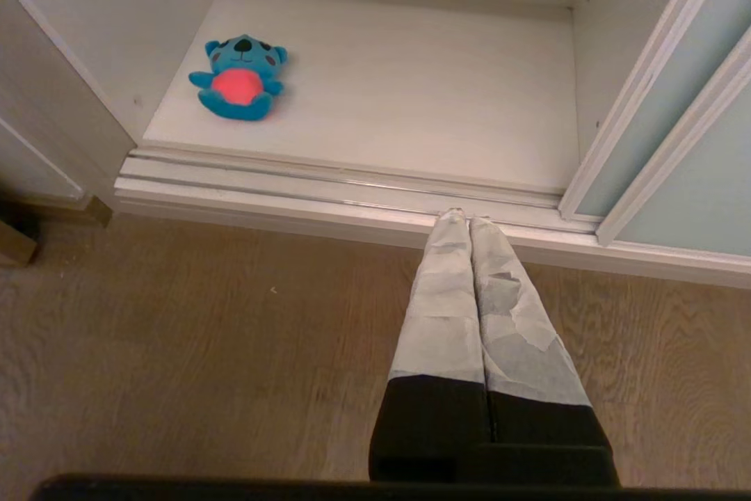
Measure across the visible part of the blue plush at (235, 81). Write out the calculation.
Real size ≈ 14.4 cm
Edges: (223, 116), (252, 37)
Size in pixels = √((252 − 223)² + (116 − 37)²) = 84 px
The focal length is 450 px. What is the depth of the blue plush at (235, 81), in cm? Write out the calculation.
Depth = focal length × real size ÷ size in pixels = 450 × 14.4 ÷ 84 = 77.1 cm
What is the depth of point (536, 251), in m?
0.738
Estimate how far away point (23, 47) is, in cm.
54.9
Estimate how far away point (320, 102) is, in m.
0.793
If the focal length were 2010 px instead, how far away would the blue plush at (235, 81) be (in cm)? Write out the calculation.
Depth = focal length × real size ÷ size in pixels = 2010 × 14.4 ÷ 84 = 344.6 cm
